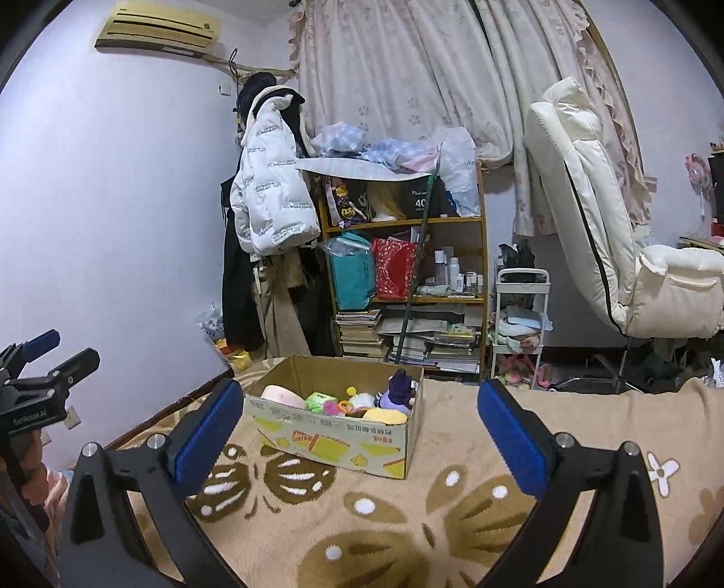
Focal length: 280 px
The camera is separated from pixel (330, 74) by 116.3 cm.
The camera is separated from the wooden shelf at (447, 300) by 109.8 cm.
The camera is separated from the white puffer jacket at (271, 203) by 92.5 cm.
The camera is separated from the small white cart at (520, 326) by 90.1 cm.
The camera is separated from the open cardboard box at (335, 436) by 33.7 cm.
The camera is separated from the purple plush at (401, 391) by 39.8 cm.
